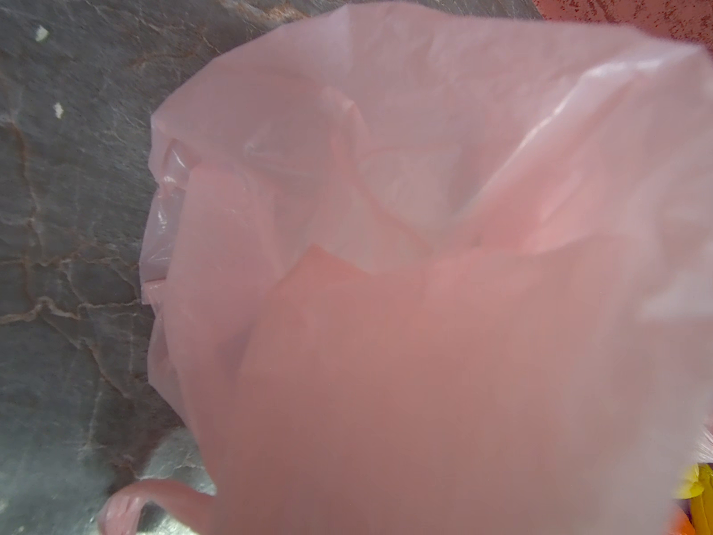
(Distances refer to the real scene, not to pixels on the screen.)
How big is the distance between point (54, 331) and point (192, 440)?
0.068m

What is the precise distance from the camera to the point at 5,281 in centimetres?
10.1

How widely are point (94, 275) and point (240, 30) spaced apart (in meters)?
0.138

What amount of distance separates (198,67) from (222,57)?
0.014 meters

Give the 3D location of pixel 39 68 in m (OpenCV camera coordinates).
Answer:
(-0.126, -0.074, 0.111)

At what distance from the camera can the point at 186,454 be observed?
128mm

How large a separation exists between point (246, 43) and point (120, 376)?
166 millimetres

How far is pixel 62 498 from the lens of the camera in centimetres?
10.5

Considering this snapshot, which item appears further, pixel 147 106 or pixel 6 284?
pixel 147 106

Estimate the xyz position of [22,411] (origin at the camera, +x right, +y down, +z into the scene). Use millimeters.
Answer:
(-120, 48, 101)

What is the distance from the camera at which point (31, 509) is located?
0.100 metres

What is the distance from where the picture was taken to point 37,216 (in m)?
0.107

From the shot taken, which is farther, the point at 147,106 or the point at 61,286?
the point at 147,106

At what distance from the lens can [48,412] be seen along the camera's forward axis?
0.105 m

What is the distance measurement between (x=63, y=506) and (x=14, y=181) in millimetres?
115

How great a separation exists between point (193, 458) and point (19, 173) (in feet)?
0.418

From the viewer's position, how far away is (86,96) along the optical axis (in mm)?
119

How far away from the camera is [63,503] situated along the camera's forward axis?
0.105 metres

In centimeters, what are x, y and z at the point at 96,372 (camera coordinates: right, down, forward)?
(-10.4, 3.9, 11.3)

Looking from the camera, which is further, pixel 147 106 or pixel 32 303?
pixel 147 106

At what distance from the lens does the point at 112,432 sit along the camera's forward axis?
11.4 cm
